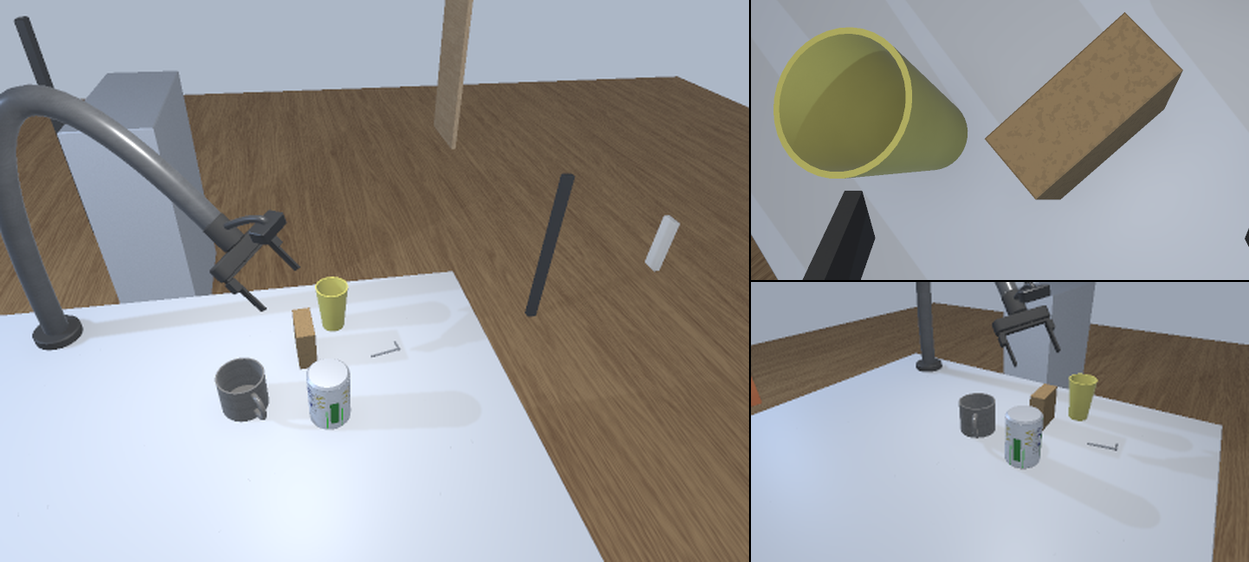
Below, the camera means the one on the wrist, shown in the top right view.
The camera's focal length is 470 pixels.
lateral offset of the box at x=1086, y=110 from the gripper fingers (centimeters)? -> 1.6 right
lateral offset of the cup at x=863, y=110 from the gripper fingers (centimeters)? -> 10.4 left
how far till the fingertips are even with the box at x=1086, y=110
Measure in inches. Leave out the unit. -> 2.9
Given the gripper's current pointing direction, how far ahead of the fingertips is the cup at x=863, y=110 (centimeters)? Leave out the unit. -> 13.2
